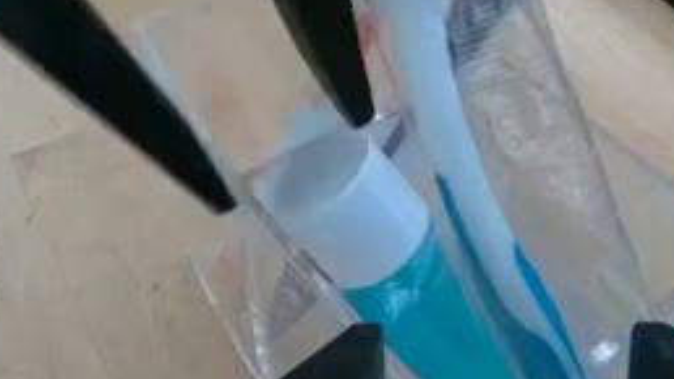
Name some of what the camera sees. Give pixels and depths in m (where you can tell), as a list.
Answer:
- teal tube (406, 278): 0.164 m
- wrapped blue toothbrush (427, 50)

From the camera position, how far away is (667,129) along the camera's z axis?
0.285 m

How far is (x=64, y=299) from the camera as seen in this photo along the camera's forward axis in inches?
9.41

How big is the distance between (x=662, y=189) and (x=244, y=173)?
134 mm

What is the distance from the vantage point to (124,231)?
0.256 m

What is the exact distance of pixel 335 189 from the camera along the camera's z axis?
0.518 feet

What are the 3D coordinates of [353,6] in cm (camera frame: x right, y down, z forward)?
(0.3, -2.9, 13.8)

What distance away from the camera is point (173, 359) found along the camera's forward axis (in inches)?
8.86

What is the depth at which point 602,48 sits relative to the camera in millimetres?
318

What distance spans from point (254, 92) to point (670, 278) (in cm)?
15.2

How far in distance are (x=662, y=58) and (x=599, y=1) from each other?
41mm

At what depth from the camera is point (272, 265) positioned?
0.247 metres

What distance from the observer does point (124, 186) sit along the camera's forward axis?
0.883 ft

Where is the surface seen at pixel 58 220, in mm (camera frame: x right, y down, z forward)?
(-81, 9, 259)
